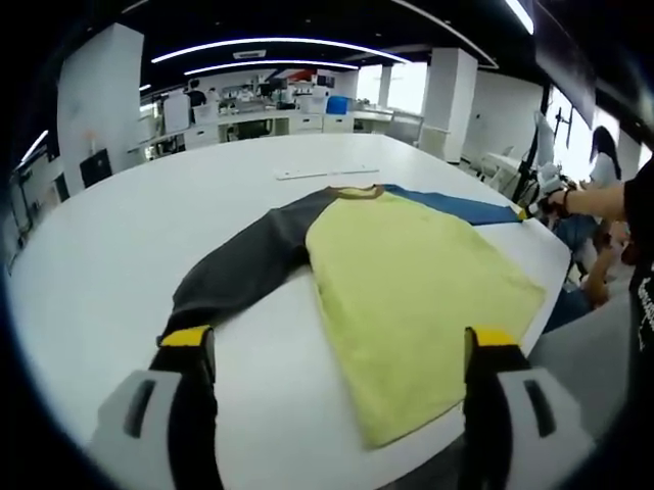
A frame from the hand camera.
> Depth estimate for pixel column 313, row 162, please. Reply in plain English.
The camera sees pixel column 313, row 162 at a depth of 63 centimetres.
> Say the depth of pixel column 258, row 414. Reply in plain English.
From the lens, pixel column 258, row 414 is about 13 centimetres away.
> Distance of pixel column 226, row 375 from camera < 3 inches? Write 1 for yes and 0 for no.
0
